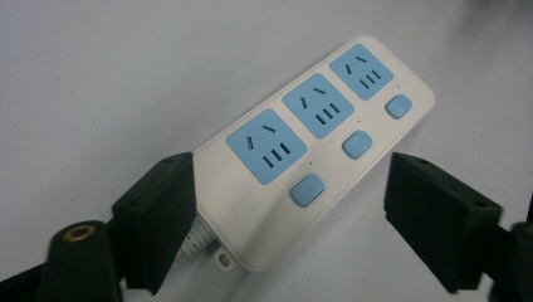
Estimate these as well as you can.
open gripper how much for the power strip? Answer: About 71 millimeters, judging by the image.
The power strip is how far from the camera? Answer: The depth is 151 millimeters.
